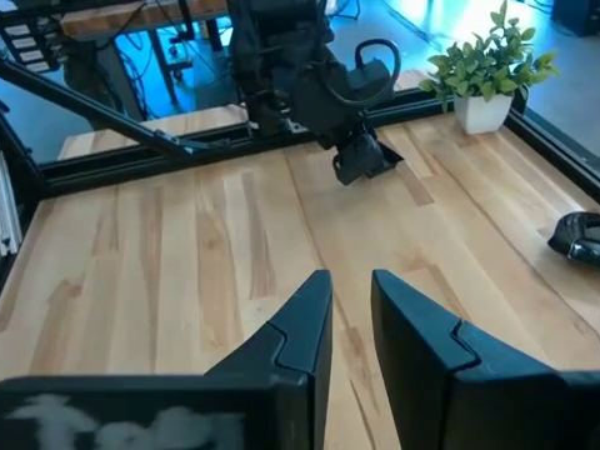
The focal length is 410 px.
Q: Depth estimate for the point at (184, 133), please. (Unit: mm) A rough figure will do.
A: 710 millimetres
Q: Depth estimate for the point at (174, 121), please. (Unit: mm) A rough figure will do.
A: 747 millimetres
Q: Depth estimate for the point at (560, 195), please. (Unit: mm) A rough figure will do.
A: 497 millimetres
